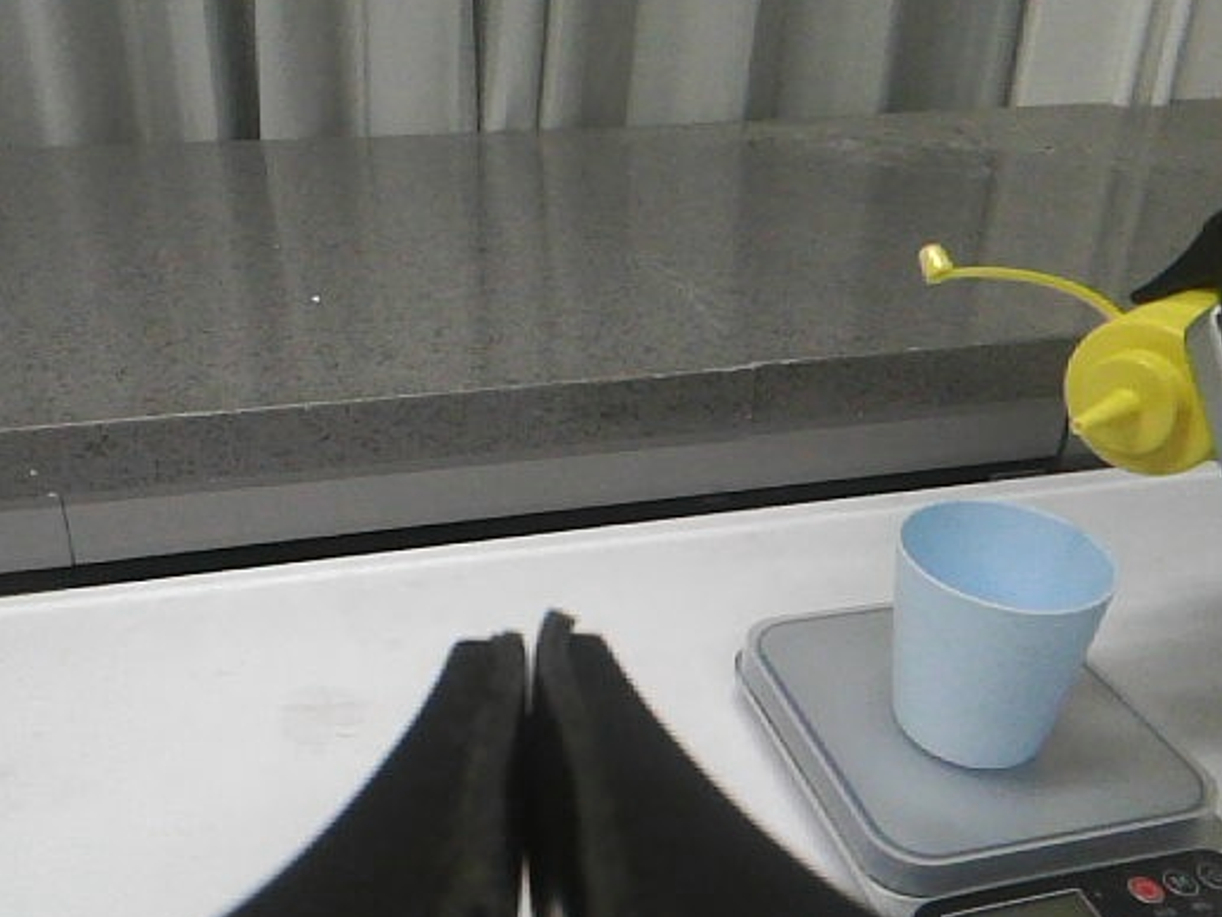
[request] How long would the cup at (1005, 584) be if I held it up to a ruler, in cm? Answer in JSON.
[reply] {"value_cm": 10}
